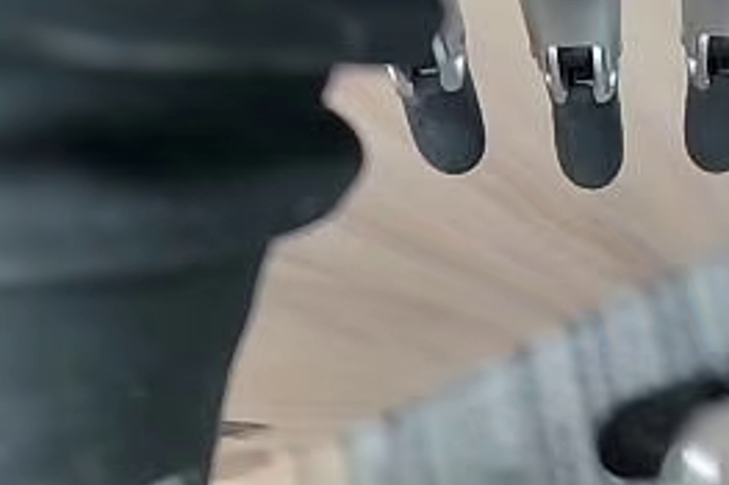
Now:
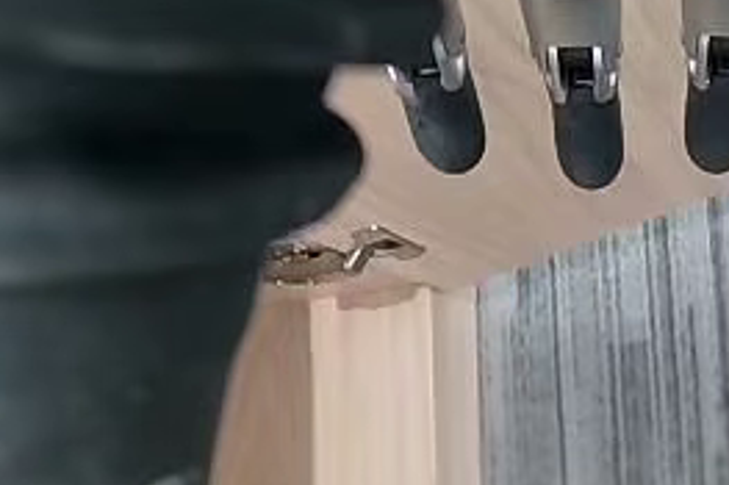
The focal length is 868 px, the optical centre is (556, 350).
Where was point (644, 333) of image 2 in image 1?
[521, 459]
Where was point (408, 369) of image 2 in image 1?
out of view
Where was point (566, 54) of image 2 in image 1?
on the gripper
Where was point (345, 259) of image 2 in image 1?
hidden
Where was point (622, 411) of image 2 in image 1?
out of view
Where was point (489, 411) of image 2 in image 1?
out of view
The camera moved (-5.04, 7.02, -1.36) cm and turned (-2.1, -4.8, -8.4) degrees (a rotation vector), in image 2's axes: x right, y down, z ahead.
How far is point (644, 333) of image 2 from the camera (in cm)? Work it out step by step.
In image 1: (521, 459)
Lens distortion: small
Corrected for the turn = (521, 459) rotated by (2.1, 4.8, 8.4) degrees = (580, 426)
Disparity in y = 426 - 333 = 93 px
Pixels from centre = 426 - 350 = 76 px
Depth = (focal length · move down - pixels from centre · move ahead) / disparity = (868 · 7.02 - 76 · (-1.36)) / 93 = (6093.36 - (-103.36)) / 93 = 6196.72 / 93 = 66.6 cm
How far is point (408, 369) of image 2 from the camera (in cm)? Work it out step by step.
In image 1: out of view, so can't triangulate
Depth by eye ≈ 67.0 cm
